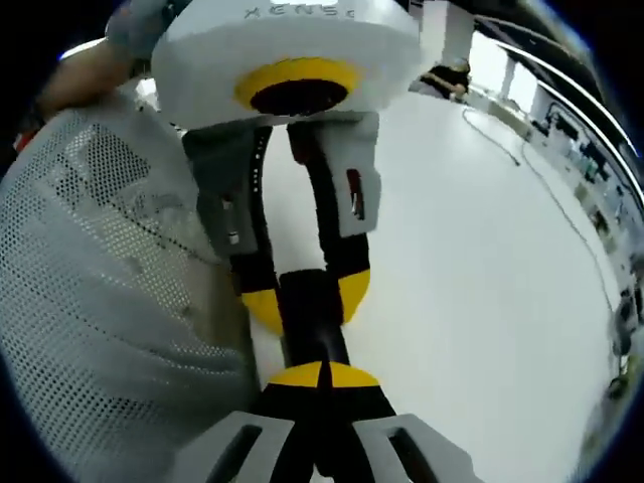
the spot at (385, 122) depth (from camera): 0.355 m
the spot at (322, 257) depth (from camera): 0.186 m
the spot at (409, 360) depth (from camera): 0.139 m
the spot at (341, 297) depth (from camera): 0.135 m
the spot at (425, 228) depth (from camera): 0.205 m
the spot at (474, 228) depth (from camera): 0.208 m
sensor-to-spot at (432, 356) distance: 0.139 m
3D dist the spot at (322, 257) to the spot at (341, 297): 0.059 m
